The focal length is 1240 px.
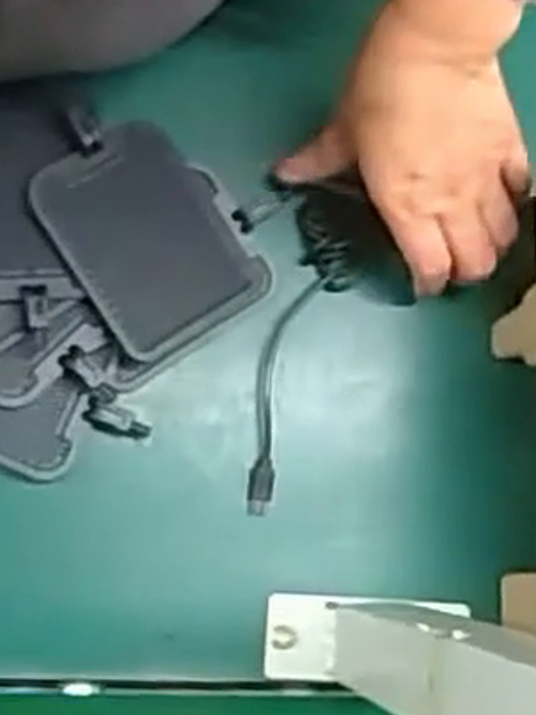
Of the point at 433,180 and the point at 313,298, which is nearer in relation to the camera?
the point at 433,180

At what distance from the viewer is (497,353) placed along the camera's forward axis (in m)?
0.620

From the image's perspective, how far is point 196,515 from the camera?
0.596m

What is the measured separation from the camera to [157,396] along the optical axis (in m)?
0.598

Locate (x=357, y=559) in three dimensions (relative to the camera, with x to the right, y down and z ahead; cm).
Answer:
(4.4, 9.9, 60.6)

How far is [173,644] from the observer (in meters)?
0.584

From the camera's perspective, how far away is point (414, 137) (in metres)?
0.523

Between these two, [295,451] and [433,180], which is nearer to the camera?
[433,180]

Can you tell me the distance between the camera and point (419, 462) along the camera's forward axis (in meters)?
0.620

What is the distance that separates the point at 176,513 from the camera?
0.594 metres

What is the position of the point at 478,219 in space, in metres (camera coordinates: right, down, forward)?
(0.094, -0.061, 0.562)

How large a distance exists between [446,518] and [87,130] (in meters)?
0.256

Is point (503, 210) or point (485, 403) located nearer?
point (503, 210)

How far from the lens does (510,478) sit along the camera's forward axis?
2.043 ft

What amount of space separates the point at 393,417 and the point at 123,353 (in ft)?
0.457

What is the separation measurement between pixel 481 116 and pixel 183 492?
0.725ft

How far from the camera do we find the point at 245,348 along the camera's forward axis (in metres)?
0.608

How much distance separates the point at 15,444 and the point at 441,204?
0.723 feet

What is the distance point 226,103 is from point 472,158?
0.482ft

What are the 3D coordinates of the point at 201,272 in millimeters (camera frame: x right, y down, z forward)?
(-32, -40, 588)

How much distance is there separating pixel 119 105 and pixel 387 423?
0.203 metres
